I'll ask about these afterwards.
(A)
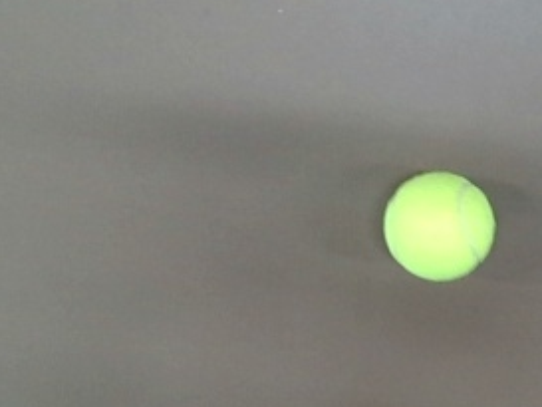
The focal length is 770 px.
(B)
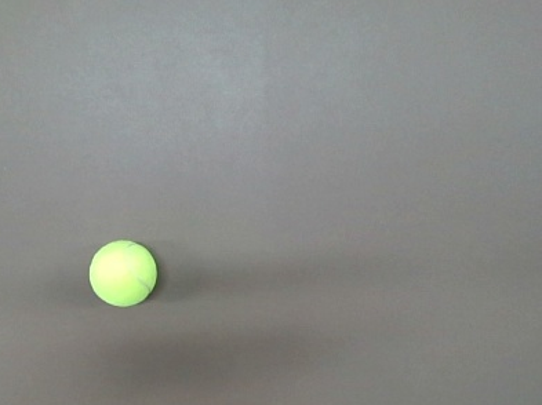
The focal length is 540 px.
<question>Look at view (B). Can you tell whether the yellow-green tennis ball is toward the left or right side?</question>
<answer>left</answer>
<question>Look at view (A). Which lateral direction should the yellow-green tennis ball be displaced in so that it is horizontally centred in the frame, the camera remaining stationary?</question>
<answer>left</answer>
